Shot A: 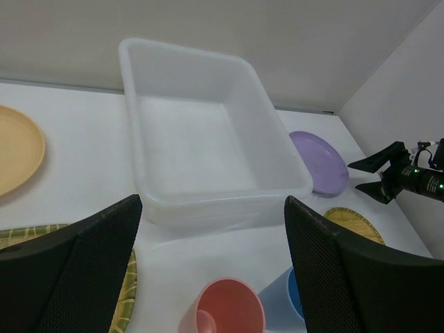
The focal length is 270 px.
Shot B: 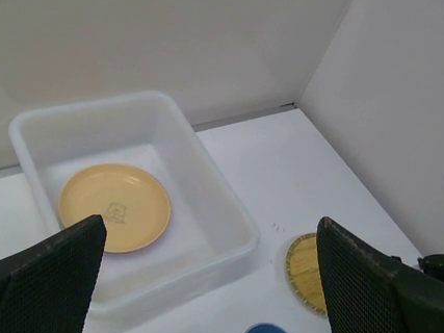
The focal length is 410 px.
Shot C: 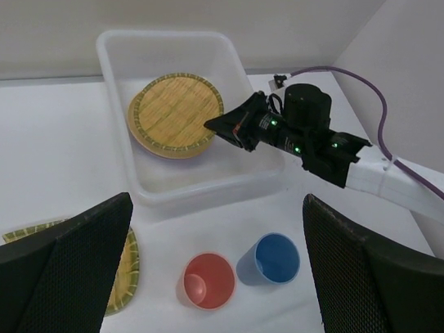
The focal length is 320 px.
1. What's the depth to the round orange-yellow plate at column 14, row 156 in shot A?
44.3 centimeters
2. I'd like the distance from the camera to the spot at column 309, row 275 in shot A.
10.6 centimeters
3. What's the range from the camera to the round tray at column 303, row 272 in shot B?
79.0 centimeters
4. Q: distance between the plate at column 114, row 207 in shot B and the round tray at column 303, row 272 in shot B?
38.2 centimeters
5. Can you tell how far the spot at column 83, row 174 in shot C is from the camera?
64.2 centimeters
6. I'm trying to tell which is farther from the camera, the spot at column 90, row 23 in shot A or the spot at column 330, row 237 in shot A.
the spot at column 90, row 23 in shot A
